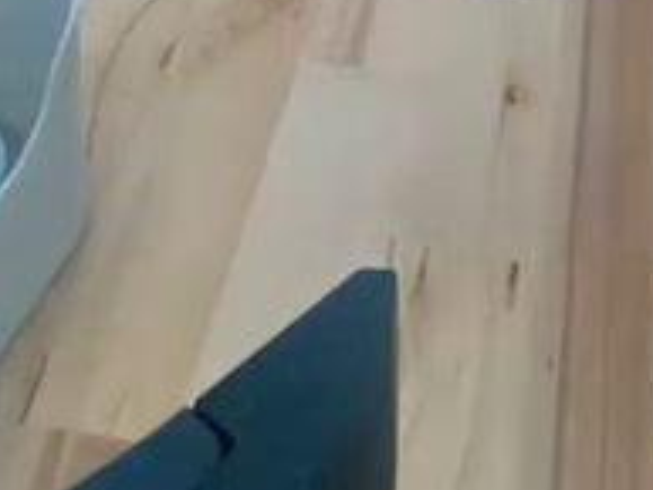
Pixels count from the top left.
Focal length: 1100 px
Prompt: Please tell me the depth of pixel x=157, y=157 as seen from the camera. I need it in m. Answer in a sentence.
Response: I'd say 0.353m.

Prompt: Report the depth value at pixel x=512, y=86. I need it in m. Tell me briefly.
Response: About 0.374m from the camera.

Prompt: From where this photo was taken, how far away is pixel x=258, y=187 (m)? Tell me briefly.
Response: Somewhere near 0.346m.

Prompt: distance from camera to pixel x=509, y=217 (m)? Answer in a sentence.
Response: I'd say 0.339m.

